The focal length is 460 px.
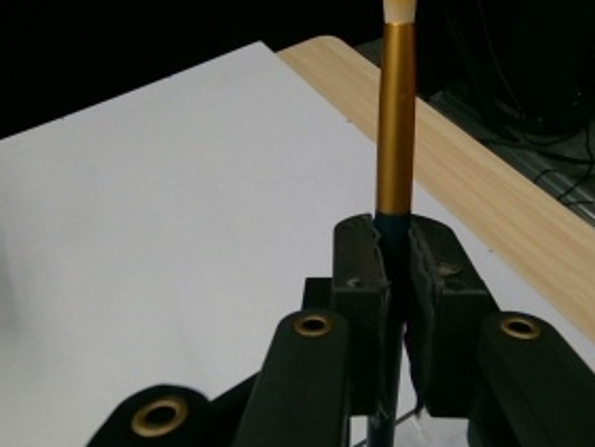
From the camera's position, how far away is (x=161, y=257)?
1.282 ft

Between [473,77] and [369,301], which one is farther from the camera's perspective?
[473,77]

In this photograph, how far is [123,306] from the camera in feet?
1.203

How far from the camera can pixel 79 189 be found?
46.1 cm

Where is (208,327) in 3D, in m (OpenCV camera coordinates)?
(-0.063, 0.075, 0.342)

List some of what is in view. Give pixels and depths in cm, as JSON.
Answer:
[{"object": "brush", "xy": [397, 100], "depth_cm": 8.8}]

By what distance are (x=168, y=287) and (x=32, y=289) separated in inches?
4.49

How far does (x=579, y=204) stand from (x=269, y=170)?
1135mm

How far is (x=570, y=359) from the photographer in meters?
0.059

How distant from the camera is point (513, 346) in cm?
6.2

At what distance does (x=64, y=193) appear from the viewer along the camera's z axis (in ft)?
1.508

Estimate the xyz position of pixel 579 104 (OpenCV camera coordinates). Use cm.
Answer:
(85.6, -36.1, 131.4)

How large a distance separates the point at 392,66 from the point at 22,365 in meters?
0.363

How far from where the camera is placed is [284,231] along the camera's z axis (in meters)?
0.387

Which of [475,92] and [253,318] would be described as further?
[475,92]

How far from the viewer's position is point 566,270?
0.349m

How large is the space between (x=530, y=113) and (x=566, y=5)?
340 mm

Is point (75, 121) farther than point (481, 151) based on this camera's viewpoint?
Yes
